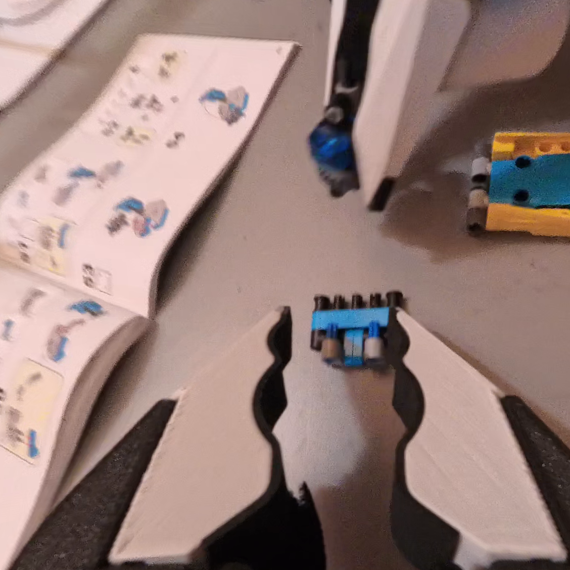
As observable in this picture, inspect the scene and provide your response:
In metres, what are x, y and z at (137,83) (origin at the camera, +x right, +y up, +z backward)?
(-0.089, 0.125, -0.309)

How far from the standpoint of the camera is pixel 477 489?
0.062 metres

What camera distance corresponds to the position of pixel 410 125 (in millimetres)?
129

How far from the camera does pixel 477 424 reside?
76 millimetres

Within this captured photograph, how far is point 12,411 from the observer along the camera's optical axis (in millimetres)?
202

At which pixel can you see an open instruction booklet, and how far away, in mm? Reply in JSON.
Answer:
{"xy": [71, 285], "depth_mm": 246}

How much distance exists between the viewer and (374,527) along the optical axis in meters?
0.134

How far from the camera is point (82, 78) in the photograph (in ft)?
1.120

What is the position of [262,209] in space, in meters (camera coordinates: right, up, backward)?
(-0.008, 0.036, -0.223)

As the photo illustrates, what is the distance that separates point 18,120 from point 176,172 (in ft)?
0.555

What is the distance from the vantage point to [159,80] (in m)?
0.301

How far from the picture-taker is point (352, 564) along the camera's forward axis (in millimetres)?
131
